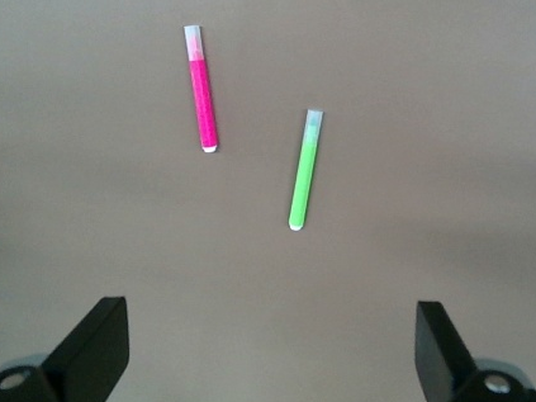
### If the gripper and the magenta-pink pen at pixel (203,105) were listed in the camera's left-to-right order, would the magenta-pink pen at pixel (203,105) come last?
no

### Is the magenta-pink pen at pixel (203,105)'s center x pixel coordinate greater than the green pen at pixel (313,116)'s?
no

